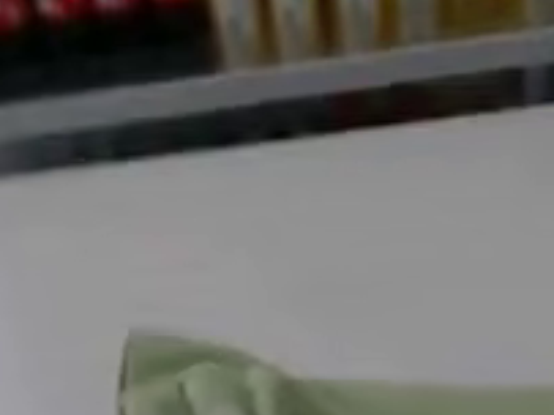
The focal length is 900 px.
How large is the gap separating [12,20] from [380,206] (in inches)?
29.37

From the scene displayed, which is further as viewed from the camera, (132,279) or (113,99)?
(113,99)

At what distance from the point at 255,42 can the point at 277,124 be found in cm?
21.3

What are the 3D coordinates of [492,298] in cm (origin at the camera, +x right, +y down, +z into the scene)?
(9.5, 4.1, 40.2)

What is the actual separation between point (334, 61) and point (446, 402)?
82.1cm

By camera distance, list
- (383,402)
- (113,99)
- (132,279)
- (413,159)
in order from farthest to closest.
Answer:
1. (113,99)
2. (413,159)
3. (132,279)
4. (383,402)

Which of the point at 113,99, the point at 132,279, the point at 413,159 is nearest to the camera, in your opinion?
the point at 132,279

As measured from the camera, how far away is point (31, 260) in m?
0.505

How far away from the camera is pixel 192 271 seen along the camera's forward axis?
465 millimetres

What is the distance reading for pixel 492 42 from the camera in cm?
110.8

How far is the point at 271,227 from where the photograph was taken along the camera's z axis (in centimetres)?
50.1

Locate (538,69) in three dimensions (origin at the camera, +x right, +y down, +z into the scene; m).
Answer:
(0.356, -0.184, 1.281)

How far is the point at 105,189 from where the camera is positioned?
1.925ft

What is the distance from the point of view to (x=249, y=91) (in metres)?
1.127

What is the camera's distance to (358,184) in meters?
0.540

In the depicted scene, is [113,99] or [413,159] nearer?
[413,159]

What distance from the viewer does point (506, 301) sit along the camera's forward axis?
400mm

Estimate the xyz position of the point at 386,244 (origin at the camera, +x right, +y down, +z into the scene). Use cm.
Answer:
(5.5, 2.0, 46.6)

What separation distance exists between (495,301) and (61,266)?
235mm

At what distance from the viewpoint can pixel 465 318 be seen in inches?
15.35

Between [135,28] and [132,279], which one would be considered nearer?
[132,279]

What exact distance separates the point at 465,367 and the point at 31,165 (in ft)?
3.615

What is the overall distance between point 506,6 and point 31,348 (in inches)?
34.29
